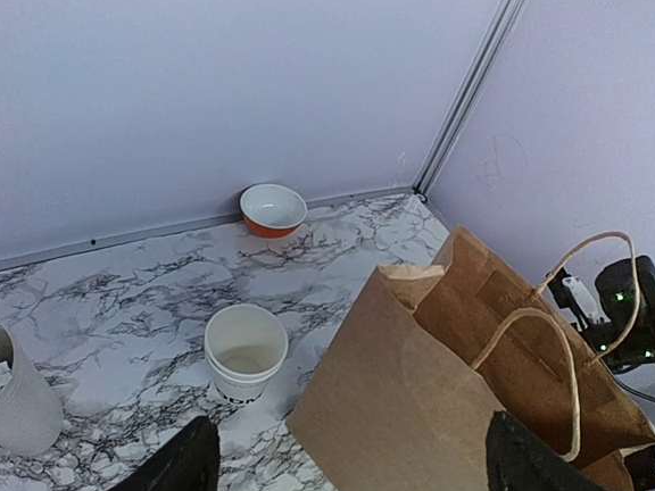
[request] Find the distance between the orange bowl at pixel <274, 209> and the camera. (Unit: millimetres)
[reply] 694
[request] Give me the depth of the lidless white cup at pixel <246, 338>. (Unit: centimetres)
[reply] 42.4
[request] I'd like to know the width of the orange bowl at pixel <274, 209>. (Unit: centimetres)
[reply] 11.2
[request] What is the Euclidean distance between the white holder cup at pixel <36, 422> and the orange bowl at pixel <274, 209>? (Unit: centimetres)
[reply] 51.8
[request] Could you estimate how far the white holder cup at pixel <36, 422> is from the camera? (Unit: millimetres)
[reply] 283
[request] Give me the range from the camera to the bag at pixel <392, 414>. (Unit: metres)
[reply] 0.271
